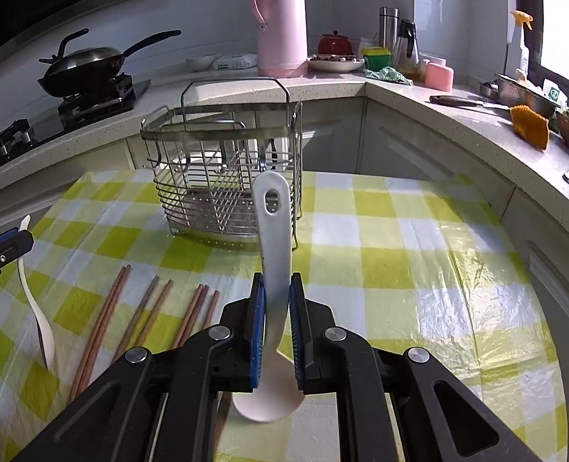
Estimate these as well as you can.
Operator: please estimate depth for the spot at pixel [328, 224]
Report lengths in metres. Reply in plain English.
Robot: The depth of the spot at pixel [328, 224] is 0.333 m.
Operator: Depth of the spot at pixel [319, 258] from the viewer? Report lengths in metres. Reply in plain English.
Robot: The spot at pixel [319, 258] has a depth from the camera of 0.292 m.
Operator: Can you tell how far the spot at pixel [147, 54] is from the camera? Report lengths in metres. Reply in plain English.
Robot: The camera is separated from the spot at pixel [147, 54] by 0.781 m.
